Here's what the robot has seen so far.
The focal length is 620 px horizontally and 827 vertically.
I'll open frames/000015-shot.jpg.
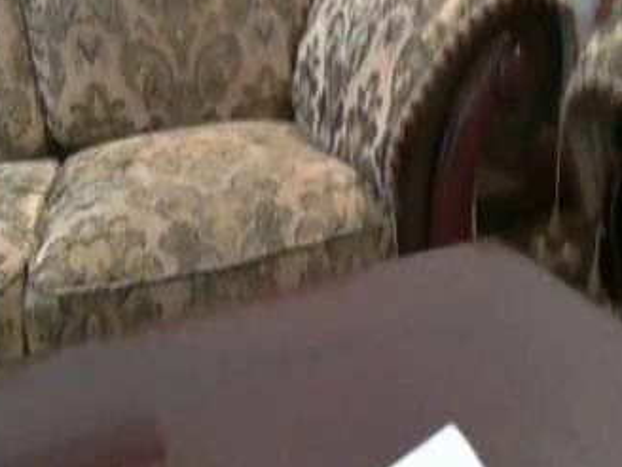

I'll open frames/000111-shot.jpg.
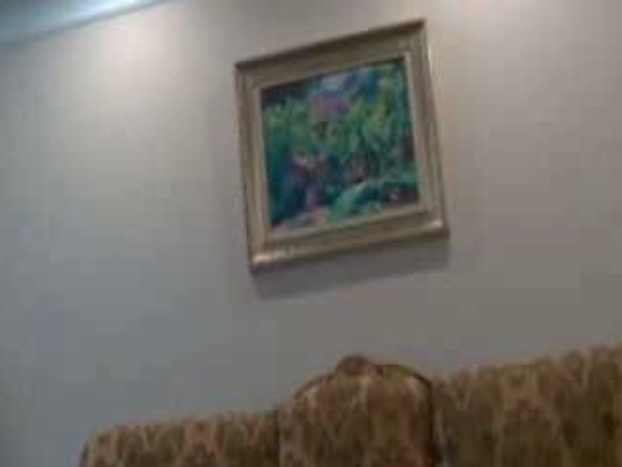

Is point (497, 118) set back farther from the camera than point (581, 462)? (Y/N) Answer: Y
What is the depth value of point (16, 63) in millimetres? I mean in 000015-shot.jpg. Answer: 1305
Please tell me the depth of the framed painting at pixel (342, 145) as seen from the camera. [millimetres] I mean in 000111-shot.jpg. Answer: 2489
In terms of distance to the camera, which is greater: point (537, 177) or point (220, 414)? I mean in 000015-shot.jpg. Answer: point (537, 177)
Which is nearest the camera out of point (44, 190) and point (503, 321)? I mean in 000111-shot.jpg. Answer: point (503, 321)
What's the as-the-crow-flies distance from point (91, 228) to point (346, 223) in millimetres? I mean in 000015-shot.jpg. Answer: 361
